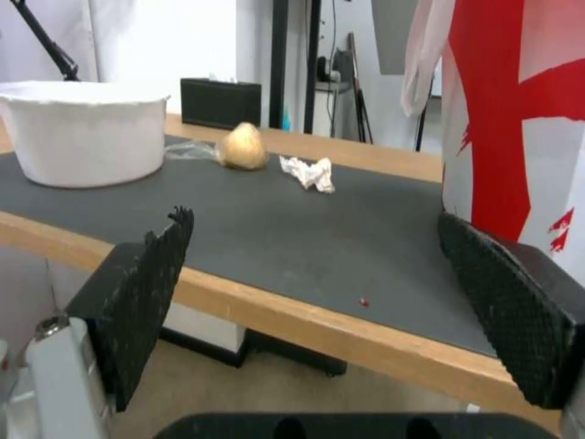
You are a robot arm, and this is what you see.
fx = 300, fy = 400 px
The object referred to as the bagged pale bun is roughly 8.5 centimeters long.
